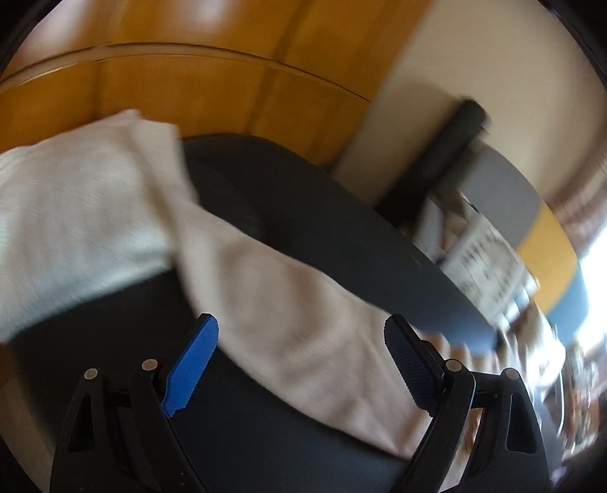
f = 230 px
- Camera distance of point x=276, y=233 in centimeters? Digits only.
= 26.4
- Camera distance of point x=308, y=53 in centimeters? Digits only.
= 42.2
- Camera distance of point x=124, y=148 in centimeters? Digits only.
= 14.1
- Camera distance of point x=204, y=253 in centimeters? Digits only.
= 19.1
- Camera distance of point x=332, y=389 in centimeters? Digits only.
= 15.8
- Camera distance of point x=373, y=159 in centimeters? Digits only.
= 107.4
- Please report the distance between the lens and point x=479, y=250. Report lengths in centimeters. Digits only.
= 60.8
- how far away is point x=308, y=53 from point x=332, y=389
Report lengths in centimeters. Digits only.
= 66.2
